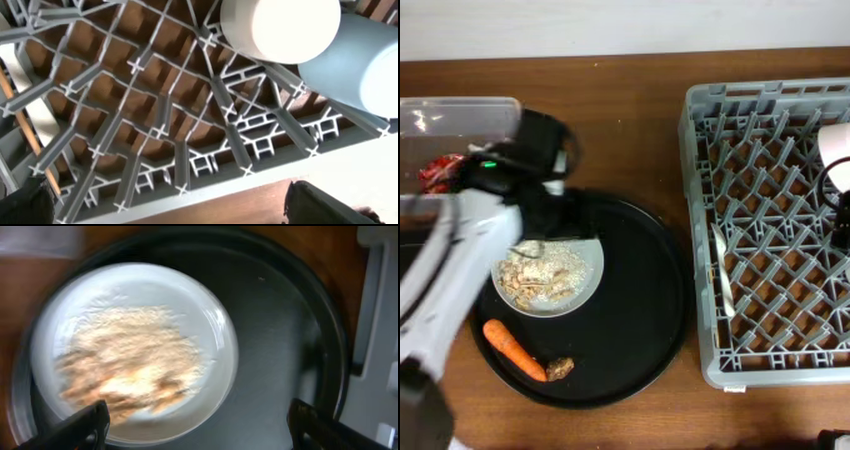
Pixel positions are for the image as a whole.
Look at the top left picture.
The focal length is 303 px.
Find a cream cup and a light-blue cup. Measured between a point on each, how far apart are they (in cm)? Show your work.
Cream cup: pixel (279, 14), depth ≈ 19.0 cm
Light-blue cup: pixel (378, 66), depth ≈ 19.5 cm
Offset across the image ≈ 7.5 cm
Depth offset = 19.5 - 19.0 = 0.5 cm
Distance = √(offset across the image² + depth offset²) = √(7.5² + 0.5²) = 7.5 cm
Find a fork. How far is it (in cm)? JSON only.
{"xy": [15, 77], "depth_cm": 29.5}
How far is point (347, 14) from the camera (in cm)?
26.0
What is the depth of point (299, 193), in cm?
8.7
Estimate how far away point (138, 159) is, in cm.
31.5
